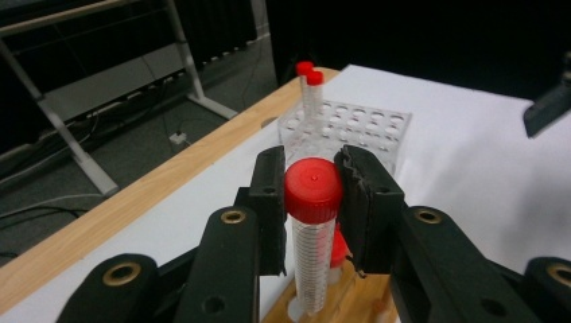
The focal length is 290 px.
[INFO] estimated depth of the spot at <35, 66>: 1.46 m.
[INFO] camera depth of the spot at <100, 61>: 1.65 m.
[INFO] the spot at <190, 28> camera range: 2.10 m.
[INFO] depth of the spot at <502, 39>: 0.76 m.
[INFO] the spot at <65, 47> depth value: 1.51 m.
[INFO] the spot at <39, 182> camera range: 1.47 m.
[INFO] range to the spot at <26, 228>: 1.24 m.
